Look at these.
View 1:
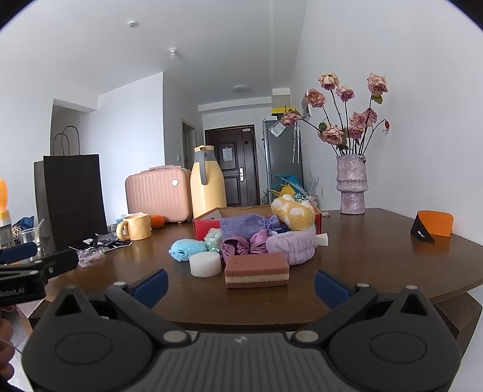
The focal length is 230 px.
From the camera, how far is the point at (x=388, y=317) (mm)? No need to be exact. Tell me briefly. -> The point at (x=388, y=317) sits about 61 mm away.
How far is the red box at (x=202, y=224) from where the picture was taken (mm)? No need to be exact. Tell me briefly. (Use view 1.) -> That's 586 mm.
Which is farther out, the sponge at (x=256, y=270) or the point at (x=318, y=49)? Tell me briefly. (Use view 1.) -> The farther one is the point at (x=318, y=49).
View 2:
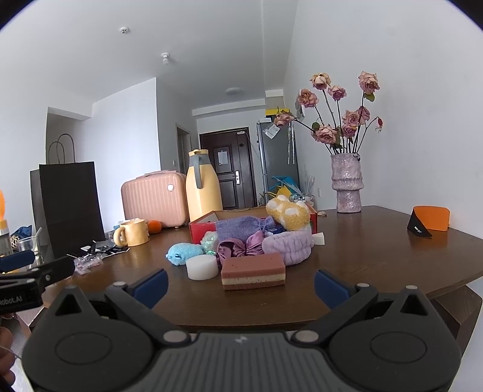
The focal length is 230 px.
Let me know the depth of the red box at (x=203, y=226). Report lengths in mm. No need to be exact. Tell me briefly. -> About 582 mm.
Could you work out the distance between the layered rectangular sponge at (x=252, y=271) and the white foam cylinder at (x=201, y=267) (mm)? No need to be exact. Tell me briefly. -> Looks like 105 mm.
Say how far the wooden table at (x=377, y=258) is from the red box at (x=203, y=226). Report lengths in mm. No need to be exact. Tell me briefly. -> My estimate is 422 mm.
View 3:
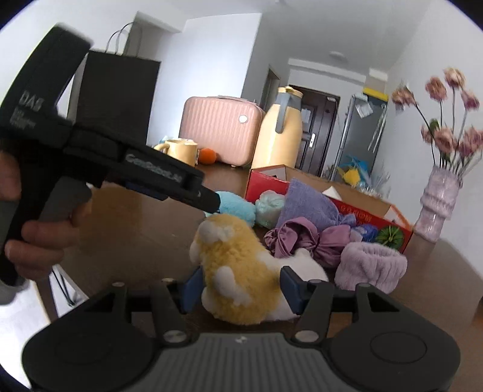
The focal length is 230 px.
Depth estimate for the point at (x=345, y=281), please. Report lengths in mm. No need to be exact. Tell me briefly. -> It's about 236 mm away.
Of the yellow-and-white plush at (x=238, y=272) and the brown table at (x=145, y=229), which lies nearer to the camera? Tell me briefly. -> That would be the yellow-and-white plush.
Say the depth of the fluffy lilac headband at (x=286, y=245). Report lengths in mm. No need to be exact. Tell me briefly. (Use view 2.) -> It's about 403 mm away.
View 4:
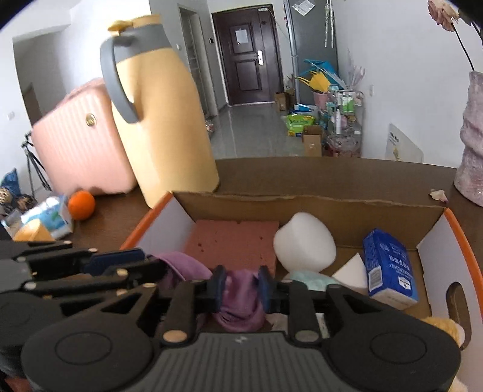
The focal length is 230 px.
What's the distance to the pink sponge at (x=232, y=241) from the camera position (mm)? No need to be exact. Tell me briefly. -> Around 236 mm.
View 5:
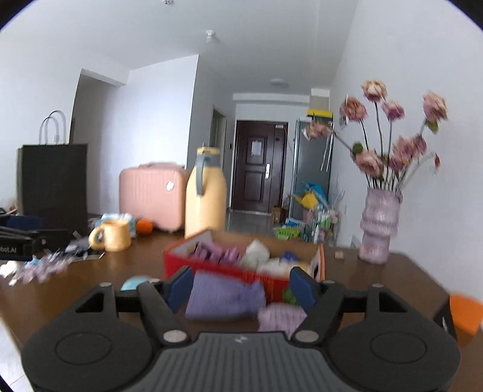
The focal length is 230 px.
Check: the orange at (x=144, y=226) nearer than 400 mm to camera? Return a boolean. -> False
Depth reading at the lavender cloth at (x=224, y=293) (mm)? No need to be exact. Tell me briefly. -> Looks like 364 mm.
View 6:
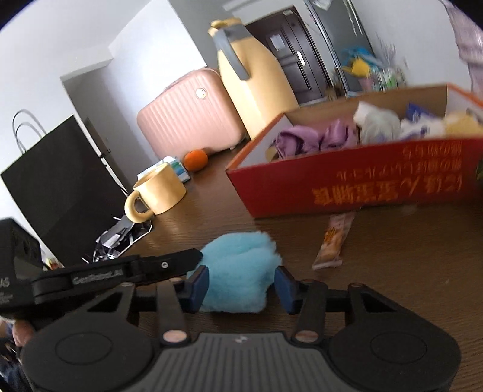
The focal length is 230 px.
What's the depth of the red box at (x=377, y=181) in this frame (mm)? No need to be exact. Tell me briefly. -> Depth: 172 mm.
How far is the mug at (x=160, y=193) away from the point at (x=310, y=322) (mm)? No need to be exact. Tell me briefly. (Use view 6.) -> Straight line: 419 mm.
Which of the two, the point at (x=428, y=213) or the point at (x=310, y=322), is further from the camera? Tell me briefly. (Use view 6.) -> the point at (x=428, y=213)
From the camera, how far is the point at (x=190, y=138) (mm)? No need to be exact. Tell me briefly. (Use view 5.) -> The depth is 3007 mm.
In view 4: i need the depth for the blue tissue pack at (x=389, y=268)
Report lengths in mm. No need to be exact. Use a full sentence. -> The camera is 166 mm from the blue tissue pack at (x=389, y=268).
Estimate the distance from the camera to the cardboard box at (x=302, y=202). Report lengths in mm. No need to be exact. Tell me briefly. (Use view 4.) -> I'd say 220 mm.
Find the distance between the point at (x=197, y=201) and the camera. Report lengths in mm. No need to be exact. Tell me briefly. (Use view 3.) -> That's 153 mm.
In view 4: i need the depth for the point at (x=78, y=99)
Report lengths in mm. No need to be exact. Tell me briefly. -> I'd say 282 mm.
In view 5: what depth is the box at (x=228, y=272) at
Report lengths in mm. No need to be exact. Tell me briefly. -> Somewhere near 411 mm.
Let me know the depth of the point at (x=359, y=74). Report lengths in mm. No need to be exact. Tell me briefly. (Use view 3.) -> The point at (x=359, y=74) sits about 3408 mm away.
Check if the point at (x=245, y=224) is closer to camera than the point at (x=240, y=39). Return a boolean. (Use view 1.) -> True
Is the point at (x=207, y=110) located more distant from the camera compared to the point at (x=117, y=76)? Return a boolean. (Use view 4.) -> True
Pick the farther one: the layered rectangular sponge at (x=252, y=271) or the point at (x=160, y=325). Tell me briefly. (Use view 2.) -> That's the layered rectangular sponge at (x=252, y=271).
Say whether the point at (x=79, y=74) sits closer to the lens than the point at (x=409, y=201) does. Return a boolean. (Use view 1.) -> False
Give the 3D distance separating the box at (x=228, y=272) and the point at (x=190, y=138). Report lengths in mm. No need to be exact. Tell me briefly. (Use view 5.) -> That's roughly 2952 mm.
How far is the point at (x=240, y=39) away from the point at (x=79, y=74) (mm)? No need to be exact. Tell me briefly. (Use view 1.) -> Approximately 2365 mm.
